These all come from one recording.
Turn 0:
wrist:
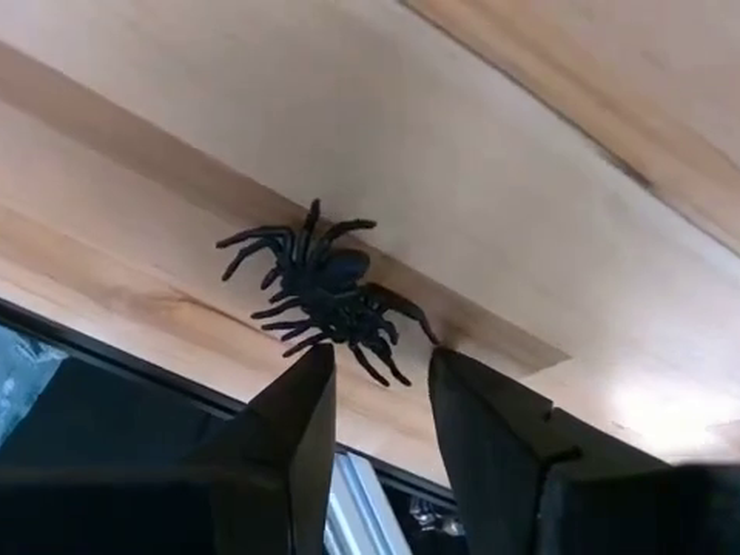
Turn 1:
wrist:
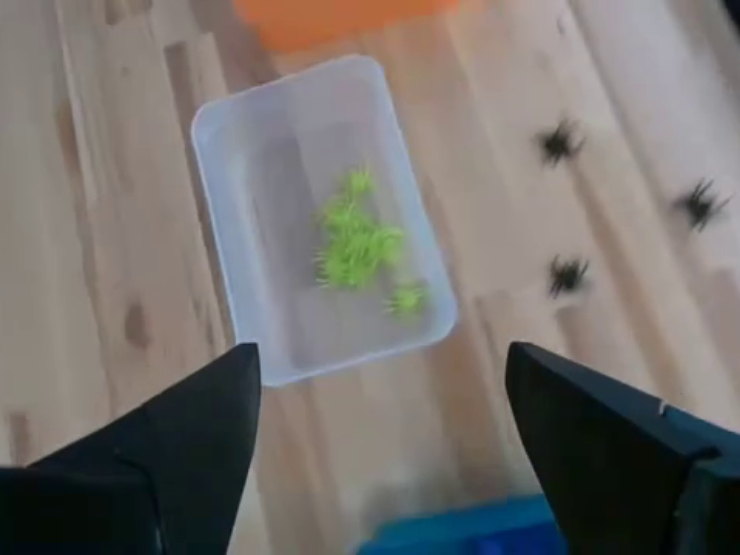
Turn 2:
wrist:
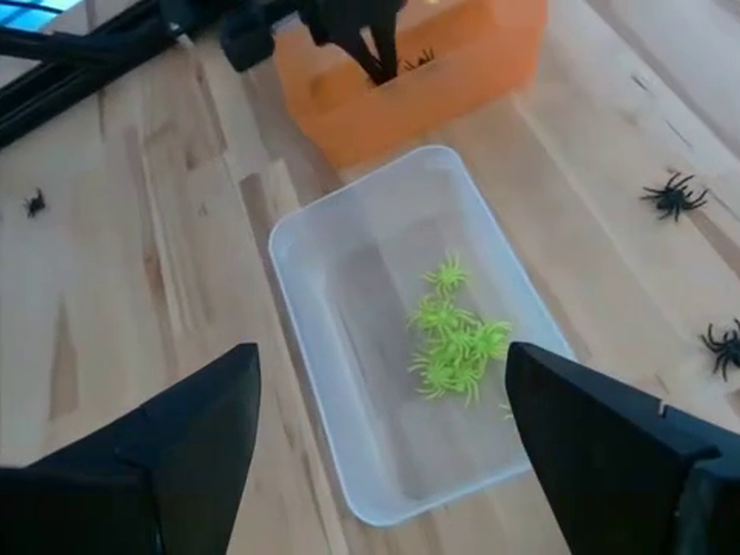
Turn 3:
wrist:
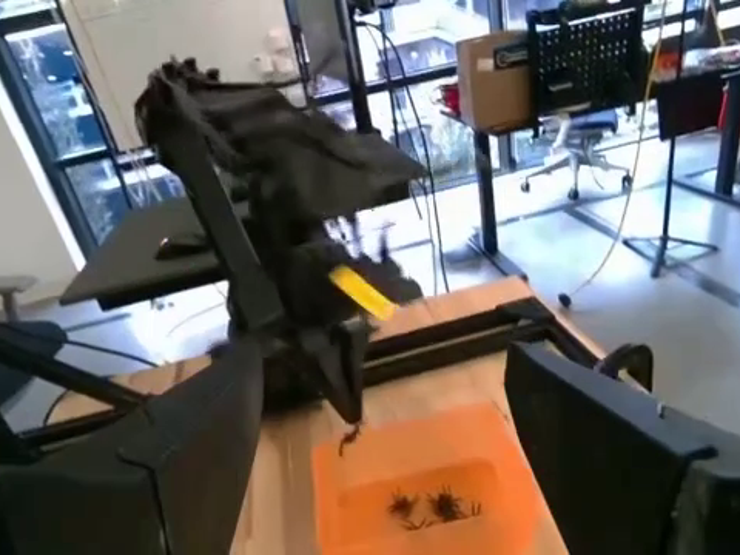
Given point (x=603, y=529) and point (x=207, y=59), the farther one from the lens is point (x=207, y=59).
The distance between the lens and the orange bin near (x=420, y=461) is 521 millimeters.
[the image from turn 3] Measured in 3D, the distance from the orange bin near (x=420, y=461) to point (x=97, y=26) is 3040 millimeters.
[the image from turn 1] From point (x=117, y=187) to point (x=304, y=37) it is 186 millimeters.
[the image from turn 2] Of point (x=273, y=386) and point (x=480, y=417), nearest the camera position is point (x=480, y=417).
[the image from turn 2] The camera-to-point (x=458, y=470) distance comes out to 293 millimeters.
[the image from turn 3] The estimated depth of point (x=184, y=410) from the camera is 71 millimeters.
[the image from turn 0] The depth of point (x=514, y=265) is 83 millimeters.
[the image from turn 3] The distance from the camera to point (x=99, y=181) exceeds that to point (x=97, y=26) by 758 millimeters.
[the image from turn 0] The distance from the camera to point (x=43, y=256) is 116 millimeters.
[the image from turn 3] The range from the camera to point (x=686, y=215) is 2897 millimeters.
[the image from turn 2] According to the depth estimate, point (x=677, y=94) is 341 millimeters from the camera.
